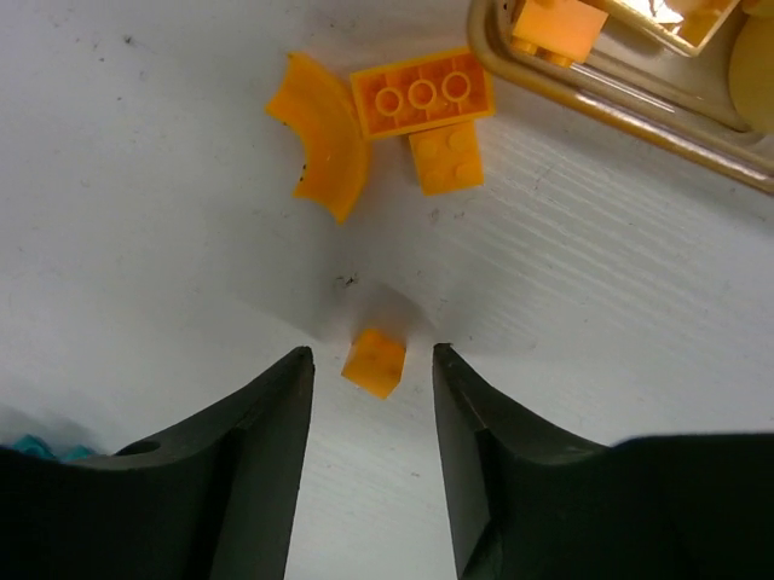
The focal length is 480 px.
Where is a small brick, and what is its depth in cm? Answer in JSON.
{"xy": [446, 157], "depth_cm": 11.9}
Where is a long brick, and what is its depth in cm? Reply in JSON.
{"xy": [422, 93], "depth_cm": 11.3}
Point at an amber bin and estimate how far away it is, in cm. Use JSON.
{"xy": [605, 85], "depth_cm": 11.3}
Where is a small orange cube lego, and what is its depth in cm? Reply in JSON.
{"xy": [374, 360], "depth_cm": 15.1}
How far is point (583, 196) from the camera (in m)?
0.127
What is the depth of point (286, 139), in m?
0.132
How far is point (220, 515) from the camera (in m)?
0.071
